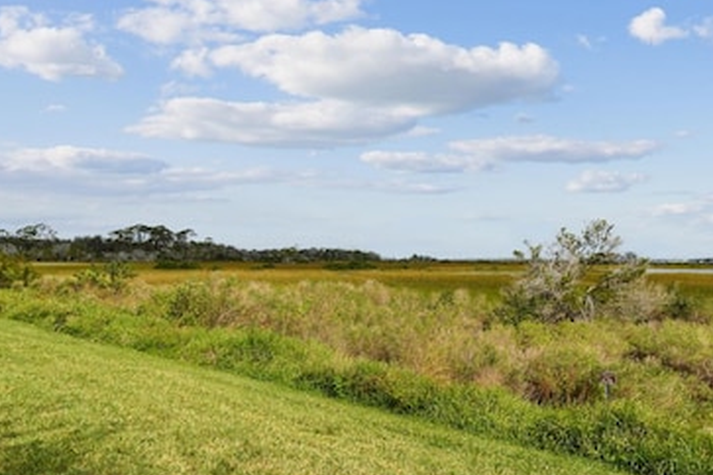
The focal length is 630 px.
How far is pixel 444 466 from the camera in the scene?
23.9 feet

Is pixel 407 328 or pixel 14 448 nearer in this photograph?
pixel 14 448

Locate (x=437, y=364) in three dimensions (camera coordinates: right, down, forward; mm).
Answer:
(1979, 3102, 15000)

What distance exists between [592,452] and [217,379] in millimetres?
7438

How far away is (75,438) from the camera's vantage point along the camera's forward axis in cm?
744

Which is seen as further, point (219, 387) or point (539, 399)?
point (539, 399)

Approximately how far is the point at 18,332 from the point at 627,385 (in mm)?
15740

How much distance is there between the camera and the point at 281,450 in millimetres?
7417

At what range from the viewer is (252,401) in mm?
10508

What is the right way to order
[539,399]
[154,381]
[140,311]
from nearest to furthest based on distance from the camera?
1. [154,381]
2. [539,399]
3. [140,311]

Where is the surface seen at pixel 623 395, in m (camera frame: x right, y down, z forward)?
(5.58, 3.32, 12.59)

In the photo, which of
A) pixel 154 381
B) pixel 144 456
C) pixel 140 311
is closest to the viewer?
pixel 144 456

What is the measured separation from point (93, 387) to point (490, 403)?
6724 mm

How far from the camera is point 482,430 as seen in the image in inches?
402

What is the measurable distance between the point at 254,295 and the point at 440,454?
16.9 meters

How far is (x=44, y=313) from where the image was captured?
22229mm

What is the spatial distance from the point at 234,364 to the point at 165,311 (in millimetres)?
8887

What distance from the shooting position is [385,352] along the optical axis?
1765cm

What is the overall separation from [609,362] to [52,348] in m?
12.7

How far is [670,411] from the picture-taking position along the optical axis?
11.6 metres

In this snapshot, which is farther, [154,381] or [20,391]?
[154,381]

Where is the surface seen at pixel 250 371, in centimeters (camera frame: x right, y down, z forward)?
(-248, 322, 1497)

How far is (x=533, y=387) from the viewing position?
14.0 m
